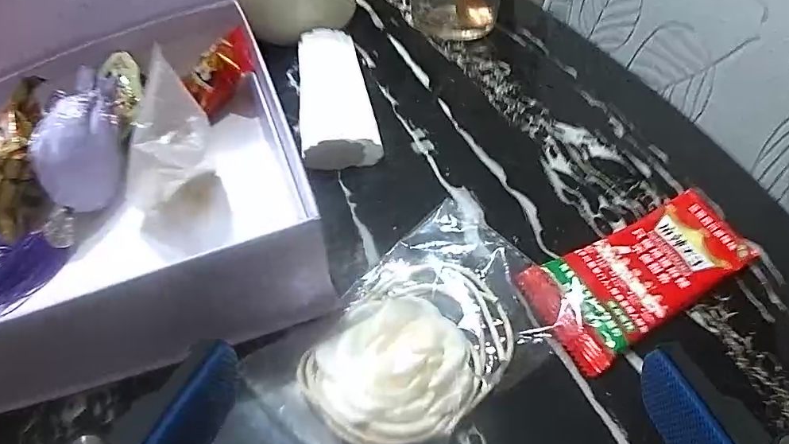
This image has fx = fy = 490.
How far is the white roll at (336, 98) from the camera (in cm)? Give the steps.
True size ~ 4.2 cm
Edge pixels: (299, 104), (368, 94)
Size in pixels = sqrt((368 - 299)**2 + (104 - 94)**2) = 70 px
Depth = focal length * true size / size in pixels = 490 * 4.2 / 70 = 29.4 cm
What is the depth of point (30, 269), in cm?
18.8
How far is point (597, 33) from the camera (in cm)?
43.9
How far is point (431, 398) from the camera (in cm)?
16.6
